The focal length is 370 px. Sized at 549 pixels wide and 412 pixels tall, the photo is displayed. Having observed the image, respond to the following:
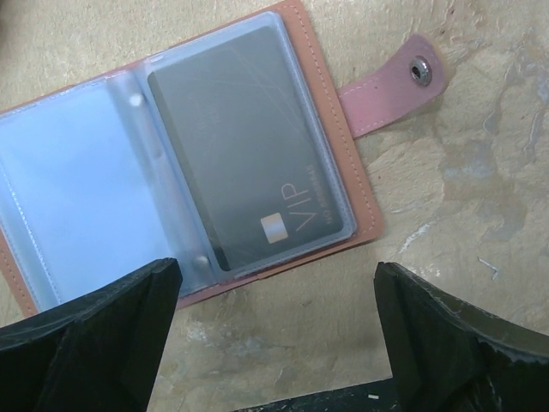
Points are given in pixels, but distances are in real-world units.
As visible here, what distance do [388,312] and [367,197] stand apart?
0.05 meters

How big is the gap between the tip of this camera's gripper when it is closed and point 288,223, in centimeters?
2.1

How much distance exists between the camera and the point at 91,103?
15.5 centimetres

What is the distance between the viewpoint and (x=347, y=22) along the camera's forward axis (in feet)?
0.50

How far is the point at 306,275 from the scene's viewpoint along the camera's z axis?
164mm

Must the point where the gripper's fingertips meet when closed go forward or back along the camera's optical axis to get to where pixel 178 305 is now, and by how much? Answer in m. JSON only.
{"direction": "forward", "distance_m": 0.019}

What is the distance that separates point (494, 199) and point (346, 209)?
0.07 m

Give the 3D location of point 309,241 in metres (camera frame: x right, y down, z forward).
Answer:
(0.015, 0.015, 0.158)

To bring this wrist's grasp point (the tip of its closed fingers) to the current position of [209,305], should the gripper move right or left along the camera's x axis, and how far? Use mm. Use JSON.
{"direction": "left", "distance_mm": 30}

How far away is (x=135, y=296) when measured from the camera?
0.364 ft

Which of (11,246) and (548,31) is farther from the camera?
(11,246)

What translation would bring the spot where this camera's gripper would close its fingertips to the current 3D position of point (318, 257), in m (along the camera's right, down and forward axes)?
(0.019, -0.002, 0.014)

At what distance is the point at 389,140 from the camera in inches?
6.16

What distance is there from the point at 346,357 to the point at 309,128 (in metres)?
0.10

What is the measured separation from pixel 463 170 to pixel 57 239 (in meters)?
0.18

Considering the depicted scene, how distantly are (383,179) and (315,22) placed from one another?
0.237 feet

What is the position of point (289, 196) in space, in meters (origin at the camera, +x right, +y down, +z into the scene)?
(0.007, -0.004, 0.160)

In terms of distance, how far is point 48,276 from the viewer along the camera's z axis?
0.548 ft

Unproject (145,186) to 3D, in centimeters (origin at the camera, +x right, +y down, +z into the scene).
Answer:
(-5.5, -0.8, 16.0)

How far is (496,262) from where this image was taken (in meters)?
0.16

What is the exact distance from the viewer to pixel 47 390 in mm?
72

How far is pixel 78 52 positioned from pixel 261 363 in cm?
15.8

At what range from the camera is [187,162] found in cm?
16.2
